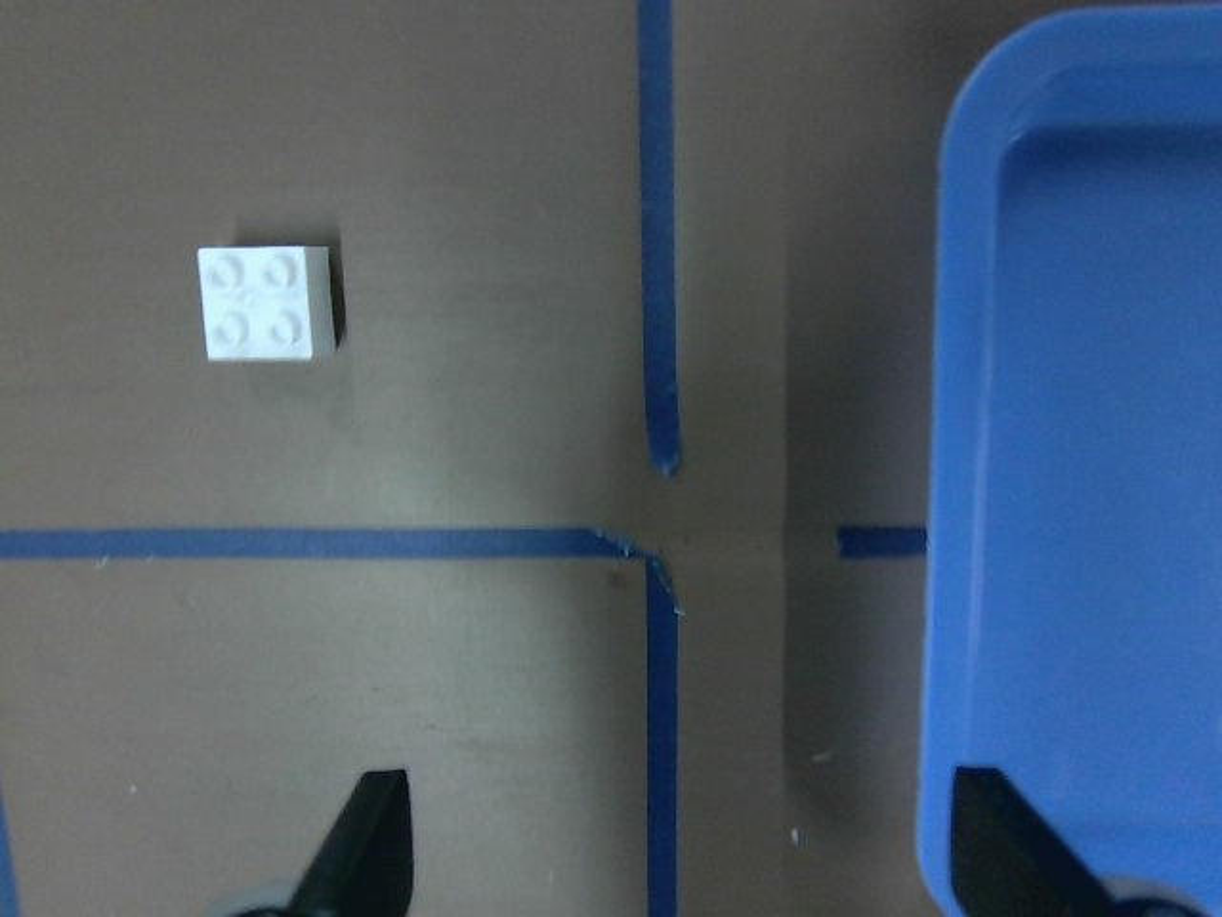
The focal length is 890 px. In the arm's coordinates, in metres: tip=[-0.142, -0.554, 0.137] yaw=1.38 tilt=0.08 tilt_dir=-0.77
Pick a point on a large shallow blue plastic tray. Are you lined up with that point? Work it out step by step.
Large shallow blue plastic tray: pixel (1075, 644)
Spot straight below the gripper: (674, 569)
Offset right in the picture ≈ 0.127 m
Offset up in the picture ≈ -0.026 m
Picture right, in the arm's axes = (cos(yaw), sin(yaw)) = (cos(1.38), sin(1.38)) = (0.190, 0.982)
Picture up, in the arm's axes = (-sin(yaw), cos(yaw)) = (-0.982, 0.190)
Move = offset right · picture right + offset up · picture up = 0.127 · (0.190, 0.982) + (-0.026) · (-0.982, 0.190) = (0.050, 0.120) m
Goal = tip + move = (-0.142, -0.554) + (0.050, 0.120) = (-0.092, -0.434) m
Length of the move = √(0.050² + 0.120²) = 0.130 m
Lined up (within 0.02 m)? 0.130 ≥ 0.02, so no
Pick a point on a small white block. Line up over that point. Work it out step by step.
Small white block: pixel (264, 297)
Spot straight below the gripper: (674, 569)
Offset right in the picture ≈ -0.117 m
Offset up in the picture ≈ 0.089 m
Picture right, in the arm's axes = (cos(yaw), sin(yaw)) = (cos(1.38), sin(1.38)) = (0.190, 0.982)
Picture up, in the arm's axes = (-sin(yaw), cos(yaw)) = (-0.982, 0.190)
Move = offset right · picture right + offset up · picture up = -0.117 · (0.190, 0.982) + 0.089 · (-0.982, 0.190) = (-0.110, -0.098) m
Goal = tip + move = (-0.142, -0.554) + (-0.110, -0.098) = (-0.252, -0.652) m
Length of the move = √((-0.110)² + (-0.098)²) = 0.147 m
Lined up already (within 0.02 m)? 0.147 ≥ 0.02, so no
